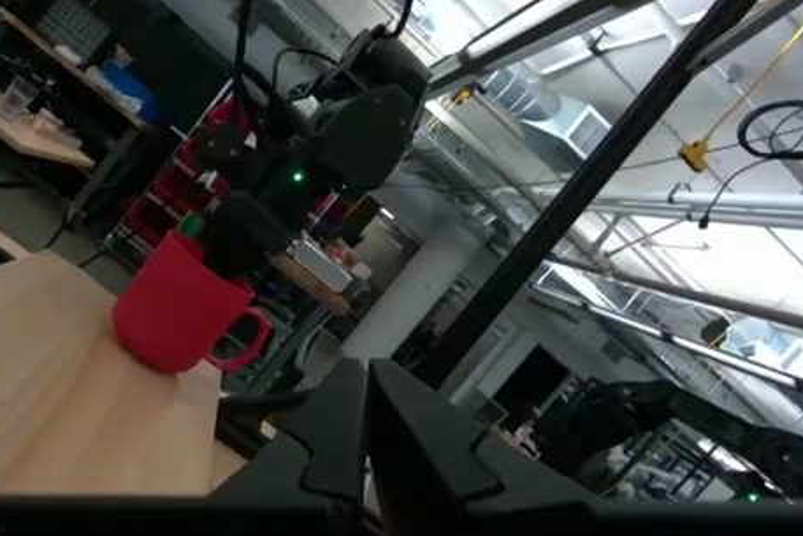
For the red mug at pixel column 180, row 306, what's the left/right correction for the gripper (mm)? 115 to the left
How far forward, along the gripper's axis, is the red mug at pixel column 180, row 306 from the tips of the jaws (mm)? Leave out the unit. 300
